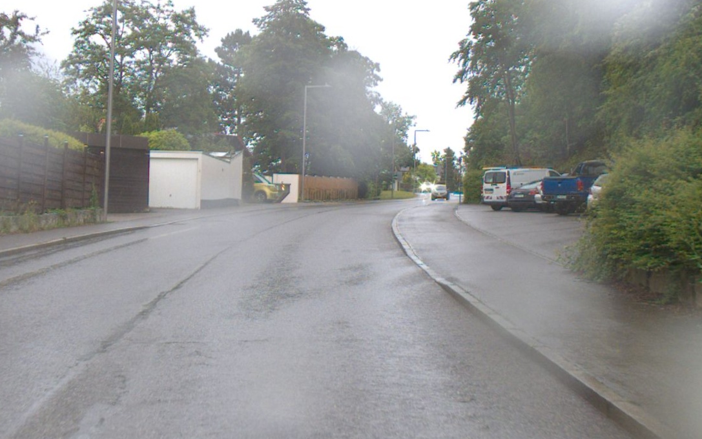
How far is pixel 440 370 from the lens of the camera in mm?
8578

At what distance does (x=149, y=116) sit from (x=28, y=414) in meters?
59.0

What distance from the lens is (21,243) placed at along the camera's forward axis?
20900 millimetres

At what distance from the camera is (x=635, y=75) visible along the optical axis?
16219 millimetres

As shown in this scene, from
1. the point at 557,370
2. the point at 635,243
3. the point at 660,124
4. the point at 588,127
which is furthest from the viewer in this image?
the point at 588,127

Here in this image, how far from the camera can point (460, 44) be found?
69.7 m

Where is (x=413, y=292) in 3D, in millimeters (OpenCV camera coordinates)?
(839, 930, 14283)

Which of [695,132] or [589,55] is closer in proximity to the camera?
[695,132]

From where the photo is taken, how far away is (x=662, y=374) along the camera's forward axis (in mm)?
8036

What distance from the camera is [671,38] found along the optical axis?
593 inches

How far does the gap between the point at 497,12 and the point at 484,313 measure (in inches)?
2433

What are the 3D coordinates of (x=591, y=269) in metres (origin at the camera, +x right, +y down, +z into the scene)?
(3.18, 0.62, 14.20)

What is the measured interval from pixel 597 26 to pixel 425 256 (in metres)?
40.7

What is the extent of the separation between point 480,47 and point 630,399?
64.9 metres

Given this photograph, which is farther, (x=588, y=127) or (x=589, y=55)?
(x=588, y=127)

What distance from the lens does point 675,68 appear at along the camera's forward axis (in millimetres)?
14381

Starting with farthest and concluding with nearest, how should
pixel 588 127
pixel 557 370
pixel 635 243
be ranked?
1. pixel 588 127
2. pixel 635 243
3. pixel 557 370

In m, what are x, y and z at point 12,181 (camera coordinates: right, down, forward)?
(-7.98, -0.84, 24.04)

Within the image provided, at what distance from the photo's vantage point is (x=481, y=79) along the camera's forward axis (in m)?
68.6

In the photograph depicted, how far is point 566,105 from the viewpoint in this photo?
62516 millimetres

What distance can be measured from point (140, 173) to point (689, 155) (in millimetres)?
32028

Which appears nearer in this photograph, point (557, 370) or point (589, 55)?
point (557, 370)

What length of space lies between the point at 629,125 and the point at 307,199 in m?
59.4
